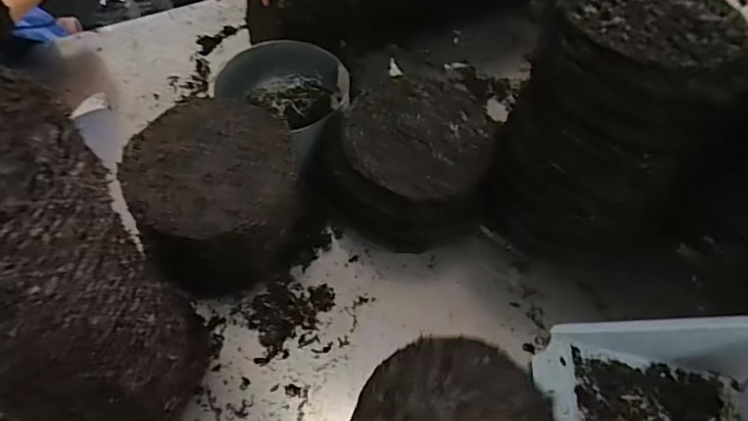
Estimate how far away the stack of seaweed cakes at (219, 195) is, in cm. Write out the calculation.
Edge pixels: (211, 97), (211, 294)
Physical size ≈ 24.9 cm
Size in pixels = 294 - 97 = 197 px
Focal length ≈ 520 px
Depth = focal length × physical size / size in pixels = 520 × 24.9 / 197 = 65.7 cm
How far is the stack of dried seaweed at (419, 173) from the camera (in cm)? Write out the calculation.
Edge pixels: (410, 74), (410, 252)
Physical size ≈ 24.3 cm
Size in pixels = 252 - 74 = 178 px
Depth = focal length × physical size / size in pixels = 520 × 24.3 / 178 = 71.0 cm
